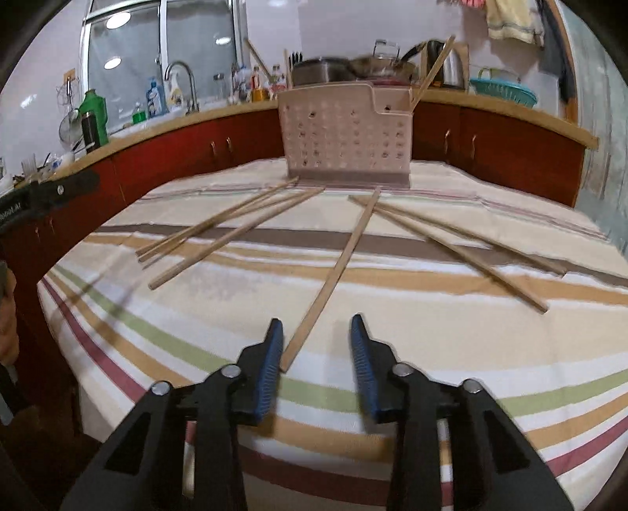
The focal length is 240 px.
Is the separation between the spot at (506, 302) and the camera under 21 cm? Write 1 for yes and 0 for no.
1

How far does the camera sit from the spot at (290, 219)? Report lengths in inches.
9.8 in

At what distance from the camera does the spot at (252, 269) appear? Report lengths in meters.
0.185 m

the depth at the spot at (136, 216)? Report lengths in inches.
13.8 in

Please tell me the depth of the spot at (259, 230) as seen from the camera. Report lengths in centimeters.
23.7 cm

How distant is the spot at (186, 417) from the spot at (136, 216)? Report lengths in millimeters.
430 mm

